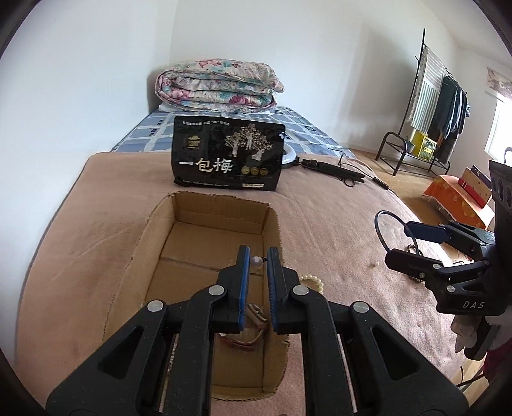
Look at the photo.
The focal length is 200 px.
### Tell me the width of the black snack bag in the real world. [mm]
148

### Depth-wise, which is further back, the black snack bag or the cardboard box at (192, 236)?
black snack bag

